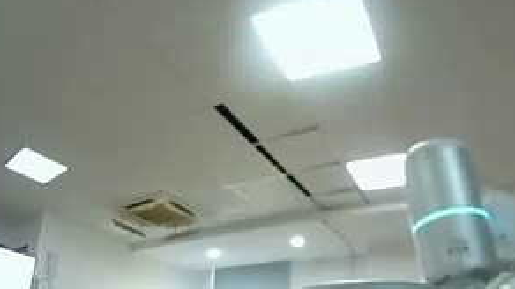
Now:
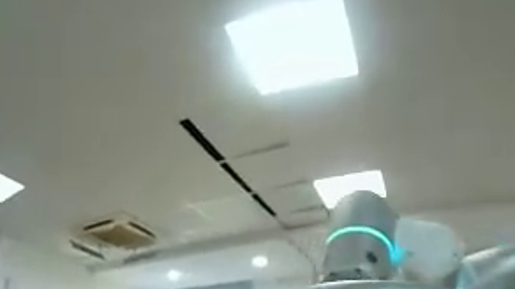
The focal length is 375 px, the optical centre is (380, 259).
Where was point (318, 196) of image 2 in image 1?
[351, 178]
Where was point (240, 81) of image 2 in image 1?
[269, 69]
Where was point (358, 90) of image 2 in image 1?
[382, 76]
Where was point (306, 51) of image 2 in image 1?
[328, 40]
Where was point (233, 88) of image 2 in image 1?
[262, 76]
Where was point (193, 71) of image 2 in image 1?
[224, 60]
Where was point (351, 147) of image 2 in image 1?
[381, 130]
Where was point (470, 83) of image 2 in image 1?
[491, 68]
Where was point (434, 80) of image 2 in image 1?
[456, 65]
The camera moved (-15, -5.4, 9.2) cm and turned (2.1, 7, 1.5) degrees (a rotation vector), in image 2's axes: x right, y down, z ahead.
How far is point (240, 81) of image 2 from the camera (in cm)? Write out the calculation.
In image 1: (269, 69)
Lens distortion: too large to triangulate
Depth by eye ≈ 190.4 cm
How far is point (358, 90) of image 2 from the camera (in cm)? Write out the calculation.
In image 1: (382, 76)
Lens distortion: too large to triangulate
Depth by eye ≈ 217.6 cm
